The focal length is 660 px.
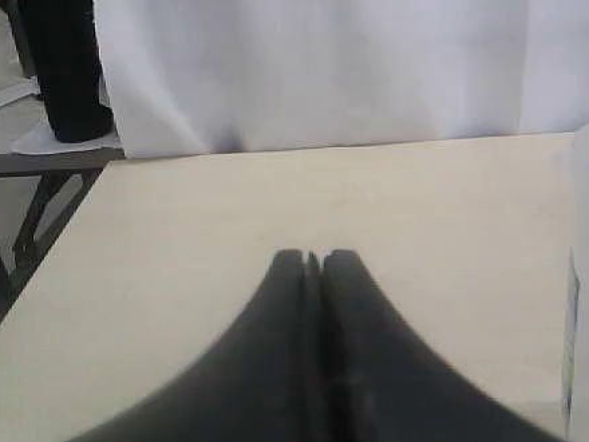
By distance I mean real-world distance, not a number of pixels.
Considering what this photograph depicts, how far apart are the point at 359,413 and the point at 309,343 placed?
0.83 inches

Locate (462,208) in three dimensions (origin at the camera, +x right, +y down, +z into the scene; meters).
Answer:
(0.150, -0.011, 0.584)

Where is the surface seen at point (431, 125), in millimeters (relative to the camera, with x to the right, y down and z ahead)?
(148, -103, 698)

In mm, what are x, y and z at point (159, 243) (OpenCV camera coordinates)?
(-118, 19, 591)

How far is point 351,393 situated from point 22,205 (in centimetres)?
133.0

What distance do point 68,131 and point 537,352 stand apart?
629 mm

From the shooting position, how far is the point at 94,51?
0.794m

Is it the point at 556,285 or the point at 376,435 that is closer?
the point at 376,435

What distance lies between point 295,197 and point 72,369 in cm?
25.7

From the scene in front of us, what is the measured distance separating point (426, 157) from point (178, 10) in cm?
29.3

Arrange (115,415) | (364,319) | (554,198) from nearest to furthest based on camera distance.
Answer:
1. (364,319)
2. (115,415)
3. (554,198)

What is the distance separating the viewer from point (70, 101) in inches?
32.01

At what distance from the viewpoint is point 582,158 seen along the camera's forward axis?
28.7cm

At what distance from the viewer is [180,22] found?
655 mm

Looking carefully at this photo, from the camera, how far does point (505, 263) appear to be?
50.8cm

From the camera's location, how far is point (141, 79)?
689 mm

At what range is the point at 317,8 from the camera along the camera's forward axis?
2.074 feet

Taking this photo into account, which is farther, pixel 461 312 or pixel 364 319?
pixel 461 312

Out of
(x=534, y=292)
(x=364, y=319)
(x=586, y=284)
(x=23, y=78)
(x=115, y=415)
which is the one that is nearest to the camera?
(x=364, y=319)

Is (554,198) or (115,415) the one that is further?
(554,198)

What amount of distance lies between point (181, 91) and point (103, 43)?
9.1cm

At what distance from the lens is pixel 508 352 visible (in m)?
0.427

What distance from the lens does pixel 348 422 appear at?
0.070 metres
